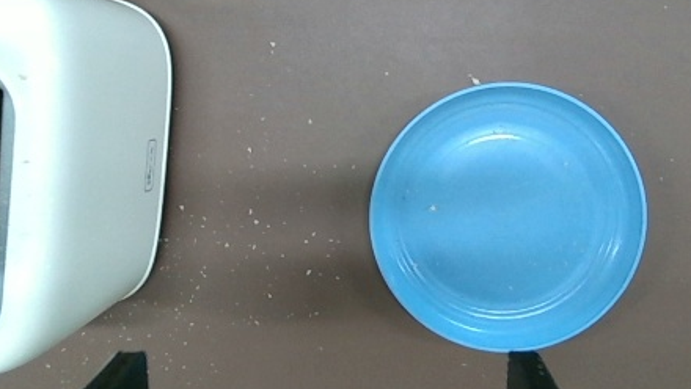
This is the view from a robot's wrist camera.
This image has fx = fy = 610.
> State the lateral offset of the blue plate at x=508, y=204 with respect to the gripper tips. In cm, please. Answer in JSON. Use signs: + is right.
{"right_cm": 11.4}
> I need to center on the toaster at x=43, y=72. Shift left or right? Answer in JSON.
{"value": "left"}
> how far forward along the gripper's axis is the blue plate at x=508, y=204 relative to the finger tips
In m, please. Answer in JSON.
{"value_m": 0.291}
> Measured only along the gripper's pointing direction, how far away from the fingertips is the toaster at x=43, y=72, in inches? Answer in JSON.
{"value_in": 6.0}
